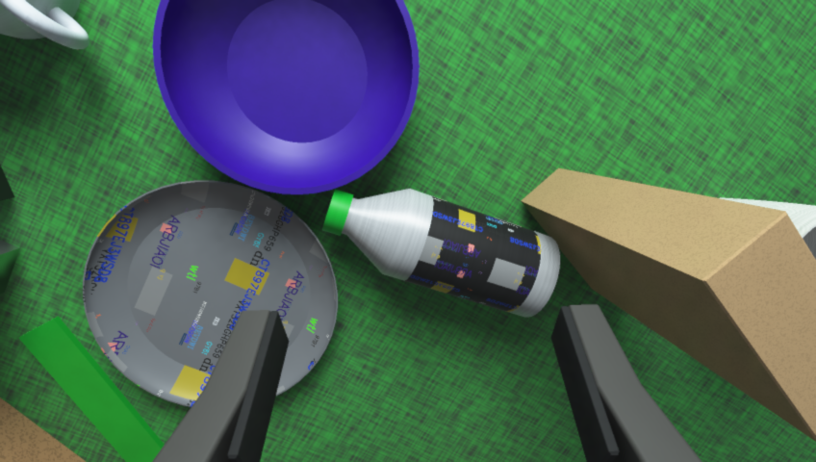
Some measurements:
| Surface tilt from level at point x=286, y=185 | 73° |
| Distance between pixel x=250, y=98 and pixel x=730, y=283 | 29cm |
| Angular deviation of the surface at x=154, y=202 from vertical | 55° |
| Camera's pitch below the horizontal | 76° |
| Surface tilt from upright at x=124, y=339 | 61° |
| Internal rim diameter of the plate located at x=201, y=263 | 18cm |
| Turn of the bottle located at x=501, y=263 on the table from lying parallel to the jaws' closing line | 21° |
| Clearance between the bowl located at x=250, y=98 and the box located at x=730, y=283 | 11cm |
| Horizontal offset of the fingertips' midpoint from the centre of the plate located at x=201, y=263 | 15cm |
